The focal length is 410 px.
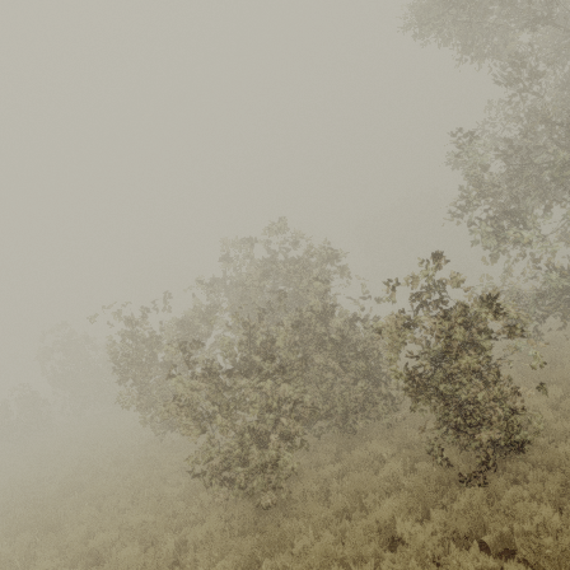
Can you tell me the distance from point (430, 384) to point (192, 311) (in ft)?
30.9

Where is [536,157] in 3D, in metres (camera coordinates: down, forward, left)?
(-3.94, 11.95, -7.75)

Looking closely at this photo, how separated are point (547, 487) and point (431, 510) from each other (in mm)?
1901

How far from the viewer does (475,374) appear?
7221 mm

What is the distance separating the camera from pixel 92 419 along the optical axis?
29.9 meters

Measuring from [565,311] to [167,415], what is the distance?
10.8 m

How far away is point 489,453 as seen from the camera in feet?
22.2

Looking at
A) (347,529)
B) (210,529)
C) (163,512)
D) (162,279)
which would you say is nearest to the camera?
(347,529)

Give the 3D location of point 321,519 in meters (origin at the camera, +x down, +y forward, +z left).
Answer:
(4.31, 7.55, -0.70)

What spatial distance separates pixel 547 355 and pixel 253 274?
10.7m

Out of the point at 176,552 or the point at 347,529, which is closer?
the point at 347,529

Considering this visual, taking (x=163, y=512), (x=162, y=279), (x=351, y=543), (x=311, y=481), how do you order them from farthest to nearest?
1. (x=162, y=279)
2. (x=163, y=512)
3. (x=311, y=481)
4. (x=351, y=543)

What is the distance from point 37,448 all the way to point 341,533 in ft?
74.0

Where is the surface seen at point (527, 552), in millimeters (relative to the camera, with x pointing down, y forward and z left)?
(3596, 5339, -3275)

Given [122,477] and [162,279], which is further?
[162,279]

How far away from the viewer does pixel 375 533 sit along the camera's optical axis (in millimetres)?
6714

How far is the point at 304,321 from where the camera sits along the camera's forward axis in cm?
1159

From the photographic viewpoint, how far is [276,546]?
686cm

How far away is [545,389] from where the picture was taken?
6.50 m

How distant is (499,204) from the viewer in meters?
11.9

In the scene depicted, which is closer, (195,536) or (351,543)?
(351,543)
